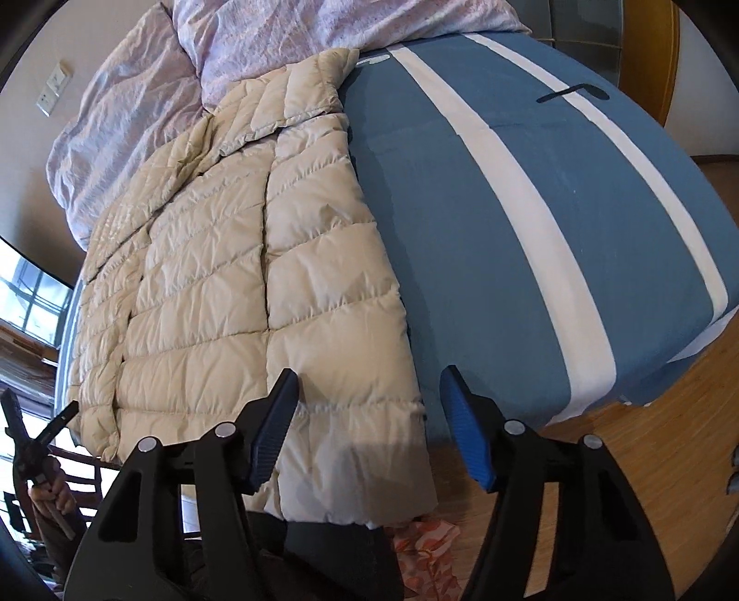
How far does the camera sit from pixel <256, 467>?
6.4 cm
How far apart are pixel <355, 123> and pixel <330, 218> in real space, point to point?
15.9 cm
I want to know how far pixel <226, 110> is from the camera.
33.3 cm
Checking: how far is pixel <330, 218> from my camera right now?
15.0 cm
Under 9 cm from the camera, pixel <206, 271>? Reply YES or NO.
NO
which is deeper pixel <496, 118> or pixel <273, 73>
pixel <273, 73>
